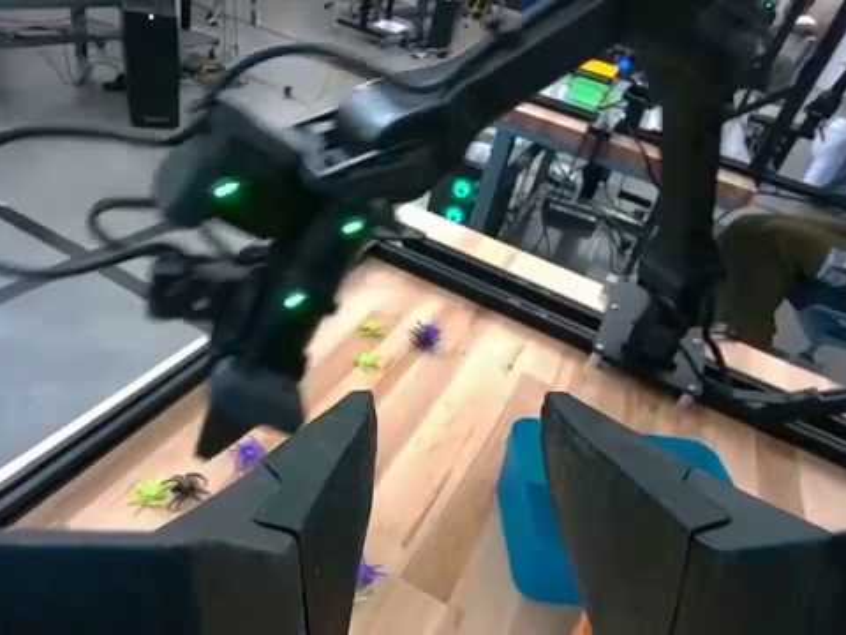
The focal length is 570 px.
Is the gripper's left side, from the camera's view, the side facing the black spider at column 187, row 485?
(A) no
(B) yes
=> (B)
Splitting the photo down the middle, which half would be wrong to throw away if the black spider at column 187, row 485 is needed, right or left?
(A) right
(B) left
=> (B)
